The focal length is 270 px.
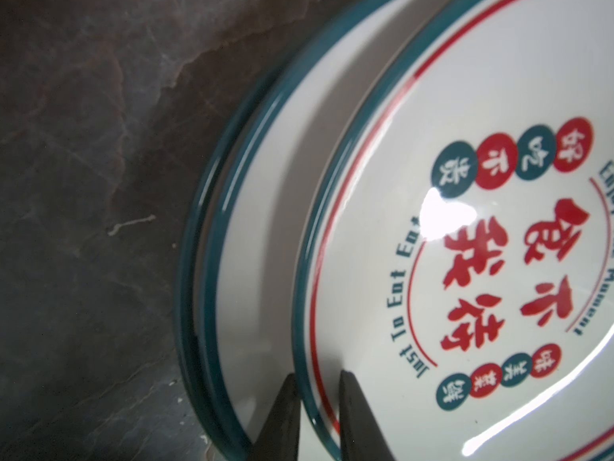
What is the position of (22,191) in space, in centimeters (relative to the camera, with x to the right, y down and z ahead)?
(-8.6, -1.1, 8.6)

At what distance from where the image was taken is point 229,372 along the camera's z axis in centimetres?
8.9

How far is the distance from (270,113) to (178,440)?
132mm

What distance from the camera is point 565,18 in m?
0.077

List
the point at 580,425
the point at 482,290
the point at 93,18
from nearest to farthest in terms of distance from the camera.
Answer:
1. the point at 93,18
2. the point at 482,290
3. the point at 580,425

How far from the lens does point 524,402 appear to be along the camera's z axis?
12.6cm

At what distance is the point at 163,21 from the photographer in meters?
0.084

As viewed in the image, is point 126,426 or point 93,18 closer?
point 93,18

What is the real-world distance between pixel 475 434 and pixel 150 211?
171mm

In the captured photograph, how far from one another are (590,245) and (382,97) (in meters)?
0.111

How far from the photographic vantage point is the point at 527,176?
9.5 centimetres

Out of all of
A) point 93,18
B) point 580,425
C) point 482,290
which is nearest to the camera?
point 93,18

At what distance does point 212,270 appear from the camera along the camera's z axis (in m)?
0.082

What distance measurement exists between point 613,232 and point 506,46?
0.092 meters

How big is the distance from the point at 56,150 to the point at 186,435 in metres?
0.115

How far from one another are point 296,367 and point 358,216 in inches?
2.03

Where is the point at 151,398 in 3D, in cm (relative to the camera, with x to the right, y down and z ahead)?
(-6.3, 6.4, 11.2)

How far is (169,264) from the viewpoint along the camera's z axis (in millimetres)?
101

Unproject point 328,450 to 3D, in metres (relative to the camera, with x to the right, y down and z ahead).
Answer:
(0.008, 0.074, 0.096)

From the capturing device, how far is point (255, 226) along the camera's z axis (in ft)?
0.276

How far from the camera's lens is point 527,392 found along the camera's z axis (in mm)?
125

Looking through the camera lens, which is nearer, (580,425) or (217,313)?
(217,313)

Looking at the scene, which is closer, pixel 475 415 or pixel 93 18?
pixel 93 18
